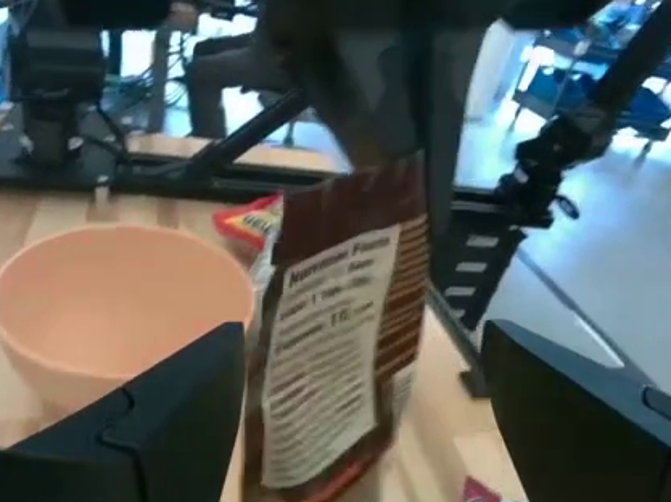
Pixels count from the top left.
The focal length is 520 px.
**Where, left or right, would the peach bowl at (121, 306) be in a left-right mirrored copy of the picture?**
right

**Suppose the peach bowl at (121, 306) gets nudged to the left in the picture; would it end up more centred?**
no

